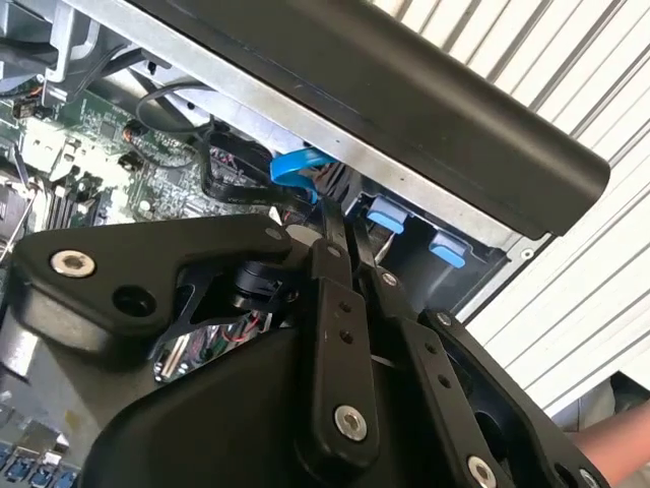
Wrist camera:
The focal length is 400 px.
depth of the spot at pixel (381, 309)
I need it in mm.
112 millimetres.
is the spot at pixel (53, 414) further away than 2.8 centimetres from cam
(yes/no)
Yes.
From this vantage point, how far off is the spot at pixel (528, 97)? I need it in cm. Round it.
29 centimetres.
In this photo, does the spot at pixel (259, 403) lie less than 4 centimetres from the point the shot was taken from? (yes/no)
No.
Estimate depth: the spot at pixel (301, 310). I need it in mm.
101 millimetres.
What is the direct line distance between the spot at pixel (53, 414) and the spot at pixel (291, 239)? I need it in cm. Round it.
8 centimetres.
